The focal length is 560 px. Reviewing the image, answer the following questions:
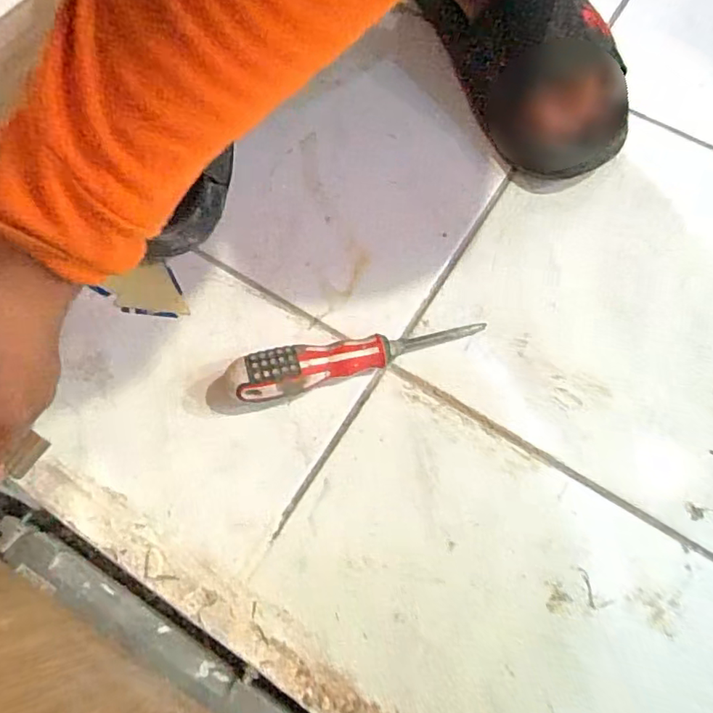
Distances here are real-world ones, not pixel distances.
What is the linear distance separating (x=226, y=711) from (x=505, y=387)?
25.4cm

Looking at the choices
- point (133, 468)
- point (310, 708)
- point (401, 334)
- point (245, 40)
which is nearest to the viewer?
point (245, 40)

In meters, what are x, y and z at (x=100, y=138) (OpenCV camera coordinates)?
(-0.105, -0.090, 0.232)

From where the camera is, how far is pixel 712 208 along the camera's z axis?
2.091 ft

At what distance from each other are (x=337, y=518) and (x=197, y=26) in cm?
26.4

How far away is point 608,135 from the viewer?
0.409m

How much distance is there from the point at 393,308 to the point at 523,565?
18.6cm

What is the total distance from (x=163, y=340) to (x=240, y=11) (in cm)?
22.8

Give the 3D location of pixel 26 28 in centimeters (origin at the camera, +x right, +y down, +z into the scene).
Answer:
(-28.5, -28.3, 48.7)

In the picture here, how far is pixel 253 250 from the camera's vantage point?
0.413 meters

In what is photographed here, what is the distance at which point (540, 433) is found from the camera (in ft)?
1.205

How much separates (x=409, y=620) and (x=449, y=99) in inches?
15.94

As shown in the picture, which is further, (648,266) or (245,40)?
(648,266)

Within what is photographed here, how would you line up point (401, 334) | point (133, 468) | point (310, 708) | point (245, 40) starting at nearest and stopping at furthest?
point (245, 40), point (310, 708), point (133, 468), point (401, 334)

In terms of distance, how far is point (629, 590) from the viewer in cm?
33.0

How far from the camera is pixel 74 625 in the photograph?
32.3 centimetres

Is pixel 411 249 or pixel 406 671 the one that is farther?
pixel 411 249

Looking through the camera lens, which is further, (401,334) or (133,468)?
(401,334)

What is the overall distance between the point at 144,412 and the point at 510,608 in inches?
10.11

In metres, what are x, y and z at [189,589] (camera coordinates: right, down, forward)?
(-0.097, 0.135, 0.328)

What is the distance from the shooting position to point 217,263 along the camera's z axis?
0.406 metres

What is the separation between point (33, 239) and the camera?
244 millimetres

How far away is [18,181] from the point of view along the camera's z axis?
0.239 meters
